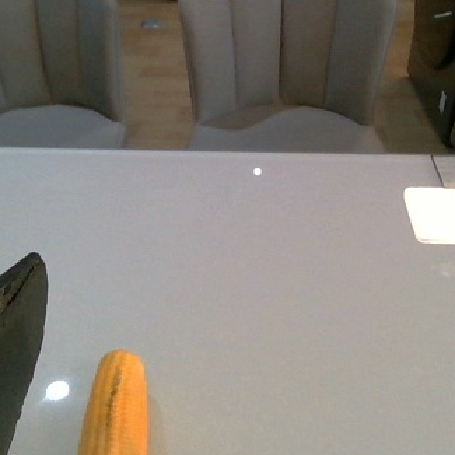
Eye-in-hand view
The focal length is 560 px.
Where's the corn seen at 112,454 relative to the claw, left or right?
Left.
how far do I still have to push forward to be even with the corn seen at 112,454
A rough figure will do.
0.14 metres.
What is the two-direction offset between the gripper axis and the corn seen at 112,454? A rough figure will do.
0.08 metres left, then 0.28 metres down.
